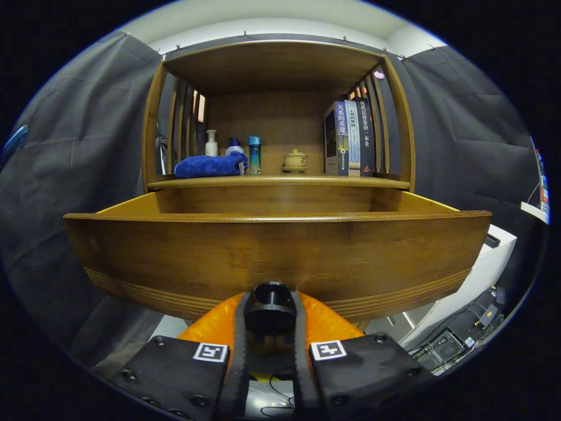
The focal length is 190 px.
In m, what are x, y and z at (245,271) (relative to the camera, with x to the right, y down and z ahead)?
(-0.029, 0.059, 0.152)

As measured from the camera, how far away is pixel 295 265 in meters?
0.150

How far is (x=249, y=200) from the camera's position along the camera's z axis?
0.420 meters

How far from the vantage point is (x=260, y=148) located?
666mm

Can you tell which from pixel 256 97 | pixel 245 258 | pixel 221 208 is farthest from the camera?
pixel 256 97

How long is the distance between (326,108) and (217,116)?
0.434 metres

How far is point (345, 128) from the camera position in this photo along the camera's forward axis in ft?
1.553

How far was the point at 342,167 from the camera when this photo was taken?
509 mm

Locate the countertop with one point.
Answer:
(277, 183)

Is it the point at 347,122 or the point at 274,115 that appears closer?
the point at 347,122

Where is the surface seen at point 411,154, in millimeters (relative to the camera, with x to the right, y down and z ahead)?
(287, -144, 328)

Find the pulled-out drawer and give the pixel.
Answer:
[277, 258]

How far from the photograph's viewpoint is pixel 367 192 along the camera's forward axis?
1.396 ft

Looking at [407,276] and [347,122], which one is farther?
[347,122]

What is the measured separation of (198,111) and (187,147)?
0.672 ft

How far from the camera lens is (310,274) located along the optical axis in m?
0.153

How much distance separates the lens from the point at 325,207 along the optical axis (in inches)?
16.79

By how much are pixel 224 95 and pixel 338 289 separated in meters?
0.832

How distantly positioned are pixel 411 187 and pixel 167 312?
497mm
